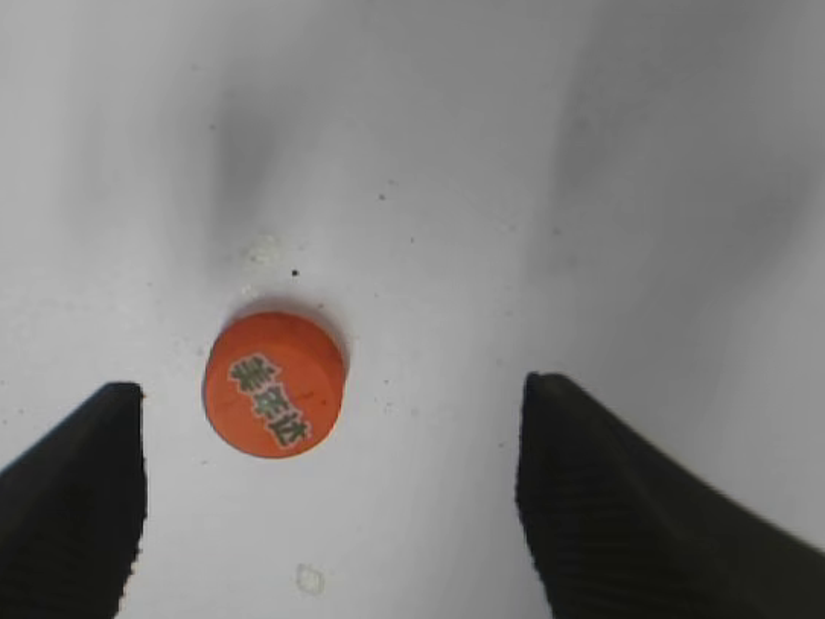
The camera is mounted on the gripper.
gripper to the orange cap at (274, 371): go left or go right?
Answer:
left
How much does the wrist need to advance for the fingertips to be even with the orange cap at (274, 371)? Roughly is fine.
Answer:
That'd be 2 centimeters.
